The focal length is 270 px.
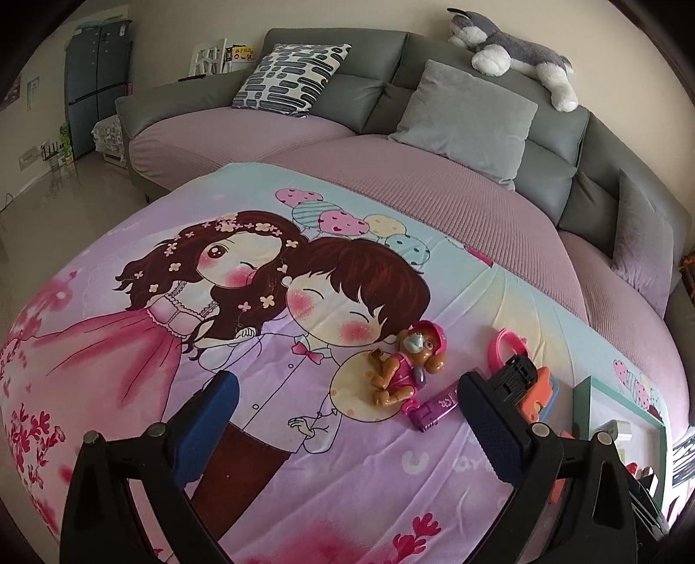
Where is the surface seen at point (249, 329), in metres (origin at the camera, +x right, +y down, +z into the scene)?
(-0.080, 0.025, 0.211)

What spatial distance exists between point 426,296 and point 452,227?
0.201 metres

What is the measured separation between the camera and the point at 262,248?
26.4 cm

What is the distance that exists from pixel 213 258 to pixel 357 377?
0.181 meters

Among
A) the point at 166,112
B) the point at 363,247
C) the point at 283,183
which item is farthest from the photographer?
the point at 166,112

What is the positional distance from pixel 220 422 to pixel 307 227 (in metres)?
0.252

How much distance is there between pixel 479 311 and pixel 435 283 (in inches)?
2.33

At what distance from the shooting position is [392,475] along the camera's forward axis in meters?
0.153

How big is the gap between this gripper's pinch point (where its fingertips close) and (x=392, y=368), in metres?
0.066

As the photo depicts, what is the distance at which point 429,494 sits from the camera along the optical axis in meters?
0.145

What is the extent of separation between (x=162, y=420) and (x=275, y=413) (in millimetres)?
85

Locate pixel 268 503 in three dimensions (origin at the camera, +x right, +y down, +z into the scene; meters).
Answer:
(-0.049, 0.129, 0.127)

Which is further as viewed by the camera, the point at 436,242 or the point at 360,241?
the point at 436,242

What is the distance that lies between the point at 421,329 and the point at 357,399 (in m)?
0.074

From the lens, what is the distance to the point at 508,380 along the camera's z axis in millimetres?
187

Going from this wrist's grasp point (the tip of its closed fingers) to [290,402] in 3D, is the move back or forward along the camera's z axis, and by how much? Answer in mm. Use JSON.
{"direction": "forward", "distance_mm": 47}

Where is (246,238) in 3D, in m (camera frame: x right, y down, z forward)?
(-0.108, -0.066, 0.270)

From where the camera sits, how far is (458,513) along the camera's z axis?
0.440 feet

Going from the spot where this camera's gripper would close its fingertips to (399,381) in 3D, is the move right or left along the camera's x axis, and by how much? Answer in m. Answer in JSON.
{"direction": "right", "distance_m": 0.039}

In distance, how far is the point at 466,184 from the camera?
543 mm

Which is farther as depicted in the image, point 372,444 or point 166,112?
point 166,112

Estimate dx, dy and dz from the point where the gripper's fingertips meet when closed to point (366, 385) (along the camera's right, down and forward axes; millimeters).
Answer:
(16, 32, 67)

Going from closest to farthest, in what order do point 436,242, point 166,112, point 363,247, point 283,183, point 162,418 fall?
point 162,418, point 363,247, point 436,242, point 283,183, point 166,112

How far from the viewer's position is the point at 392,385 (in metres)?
0.183

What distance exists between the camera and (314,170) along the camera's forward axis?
0.460m

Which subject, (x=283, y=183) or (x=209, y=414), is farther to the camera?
(x=283, y=183)

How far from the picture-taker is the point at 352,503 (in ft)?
0.446
